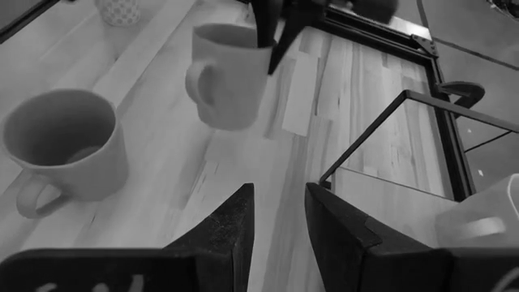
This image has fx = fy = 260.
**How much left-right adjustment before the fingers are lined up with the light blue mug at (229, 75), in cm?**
Left: 4.0 centimetres

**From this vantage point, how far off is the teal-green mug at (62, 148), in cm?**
28.8 centimetres

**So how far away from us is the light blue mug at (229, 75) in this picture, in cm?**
25.8 centimetres

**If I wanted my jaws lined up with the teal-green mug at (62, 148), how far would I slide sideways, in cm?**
Left: 22.9 centimetres

